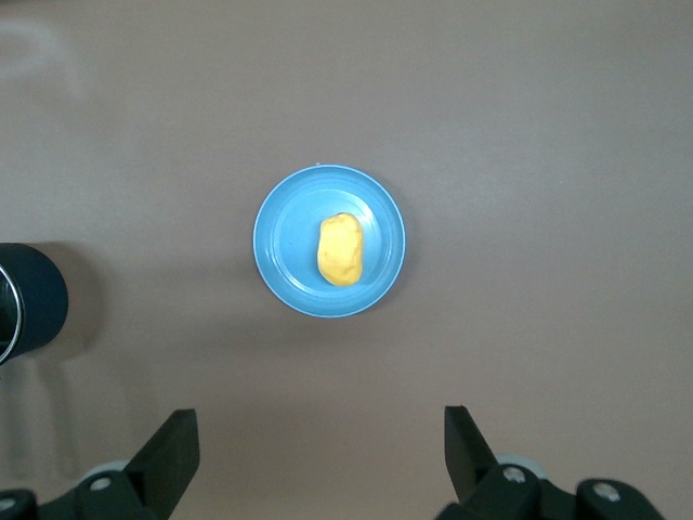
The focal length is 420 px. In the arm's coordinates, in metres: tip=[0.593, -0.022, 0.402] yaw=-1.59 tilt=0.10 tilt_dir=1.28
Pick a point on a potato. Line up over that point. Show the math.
Potato: at (340, 249)
Where the gripper would land: (367, 280)
Error right in the picture: about -0.029 m
Error up in the picture: about 0.043 m
Picture right, in the arm's axes = (cos(yaw), sin(yaw)) = (cos(-1.59), sin(-1.59)) = (-0.019, -1.000)
Picture up, in the arm's axes = (-sin(yaw), cos(yaw)) = (1.000, -0.019)
Move = error right * picture right + error up * picture up = -0.029 * (-0.019, -1.000) + 0.043 * (1.000, -0.019) = (0.044, 0.028) m
Target = tip + move = (0.593, -0.022) + (0.044, 0.028) = (0.637, 0.006) m
Distance to move = sqrt(0.044^2 + 0.028^2) = 0.052 m
Already lined up (within 0.02 m)? 0.052 >= 0.02, so no
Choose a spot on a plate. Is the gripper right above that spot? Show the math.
Plate: at (285, 256)
Where the gripper would land: (367, 280)
Error right in the picture: about -0.109 m
Error up in the picture: about 0.033 m
Picture right, in the arm's axes = (cos(yaw), sin(yaw)) = (cos(-1.59), sin(-1.59)) = (-0.019, -1.000)
Picture up, in the arm's axes = (-sin(yaw), cos(yaw)) = (1.000, -0.019)
Move = error right * picture right + error up * picture up = -0.109 * (-0.019, -1.000) + 0.033 * (1.000, -0.019) = (0.035, 0.108) m
Target = tip + move = (0.593, -0.022) + (0.035, 0.108) = (0.628, 0.086) m
Distance to move = sqrt(0.035^2 + 0.108^2) = 0.114 m
Lined up (within 0.02 m)? 0.114 >= 0.02, so no
